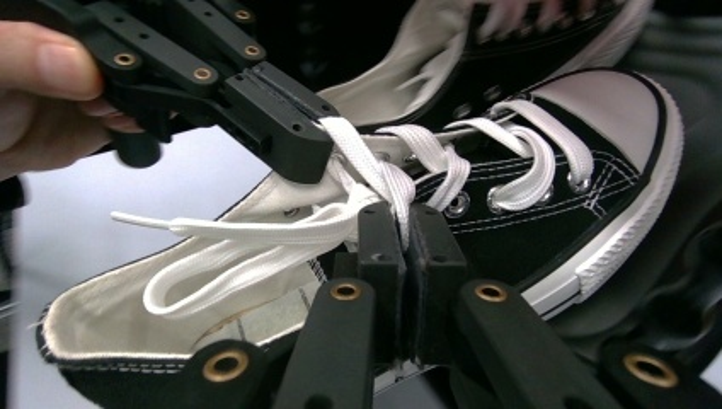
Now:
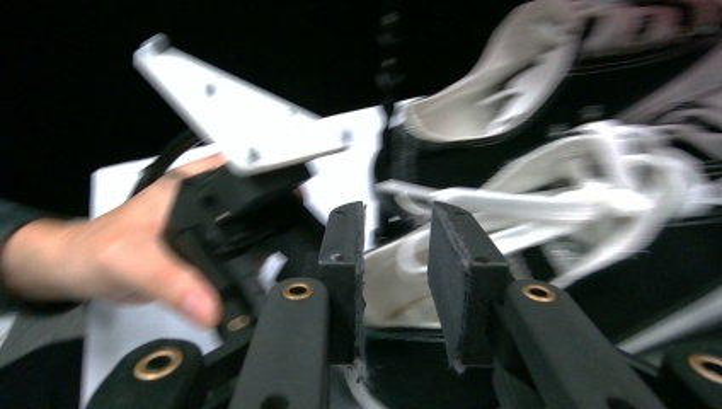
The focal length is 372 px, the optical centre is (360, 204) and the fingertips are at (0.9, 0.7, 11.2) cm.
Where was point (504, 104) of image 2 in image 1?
[420, 88]
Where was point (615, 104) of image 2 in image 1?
[517, 83]
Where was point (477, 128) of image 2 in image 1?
[398, 112]
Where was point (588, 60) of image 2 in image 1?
[489, 44]
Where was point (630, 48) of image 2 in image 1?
[523, 33]
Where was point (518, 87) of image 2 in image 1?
[427, 72]
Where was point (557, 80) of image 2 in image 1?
[453, 65]
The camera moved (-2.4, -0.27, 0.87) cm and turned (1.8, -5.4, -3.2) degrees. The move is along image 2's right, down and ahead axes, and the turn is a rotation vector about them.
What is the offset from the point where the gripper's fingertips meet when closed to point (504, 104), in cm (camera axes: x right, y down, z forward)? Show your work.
Same point in image 1: (420, 88)
Lens distortion: small
Corrected for the turn = (420, 88) rotated by (-1.8, 5.4, 3.2) degrees = (462, 103)
Parallax in x = 462 - 504 = -42 px
Pixels from centre = 462 - 360 = 102 px
Depth = (focal length * move right - pixels from centre * move ahead) / parallax = (372 * (-2.4) - 102 * 0.87) / (-42) = (-892.8 - 88.74) / (-42) = -981.54 / (-42) = 23.4 cm
Right of the camera = (x - centre x) * depth / focal length = (504 - 360) * 23.4 / 372 = 9.1 cm
Down from the camera = (y - centre y) * depth / focal length = (104 - 204) * 23.4 / 372 = -6.3 cm
From the fingertips = (right, down, depth) - fingertips = (9.1, -6.3, 23.4) - (0.9, 0.7, 11.2) = (8.2, -7.0, 12.2) cm
Between the fingers? no
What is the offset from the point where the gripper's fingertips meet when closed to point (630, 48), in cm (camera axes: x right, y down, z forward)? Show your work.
Same point in image 1: (523, 33)
Lens distortion: small
Corrected for the turn = (523, 33) rotated by (-1.8, 5.4, 3.2) degrees = (574, 50)
Parallax in x = 574 - 630 = -56 px
Pixels from centre = 574 - 360 = 214 px
Depth = (focal length * move right - pixels from centre * move ahead) / parallax = (372 * (-2.4) - 214 * 0.87) / (-56) = (-892.8 - 186.18) / (-56) = -1078.98 / (-56) = 19.3 cm
Right of the camera ≈ 14.2 cm
Down from the camera ≈ -8.2 cm
From the fingertips = (right, down, depth) - fingertips = (14.2, -8.2, 19.3) - (0.9, 0.7, 11.2) = (13.3, -8.9, 8.1) cm
Between the fingers? no
